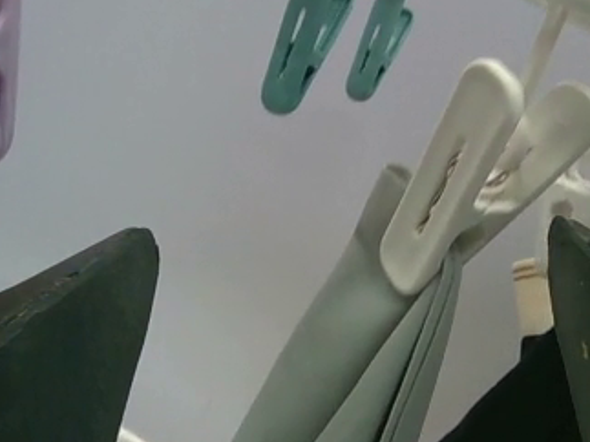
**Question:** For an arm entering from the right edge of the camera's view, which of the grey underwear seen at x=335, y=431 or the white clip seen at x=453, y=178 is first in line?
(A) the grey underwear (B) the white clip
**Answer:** (B)

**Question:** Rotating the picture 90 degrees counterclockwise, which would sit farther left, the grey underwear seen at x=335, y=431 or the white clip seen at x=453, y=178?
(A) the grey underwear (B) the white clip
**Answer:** (B)

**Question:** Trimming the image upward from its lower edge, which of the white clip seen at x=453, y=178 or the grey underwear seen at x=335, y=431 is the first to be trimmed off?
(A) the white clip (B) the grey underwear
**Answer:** (B)

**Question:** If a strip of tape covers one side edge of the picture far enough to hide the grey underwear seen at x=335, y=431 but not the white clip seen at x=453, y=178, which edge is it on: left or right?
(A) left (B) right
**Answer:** (A)

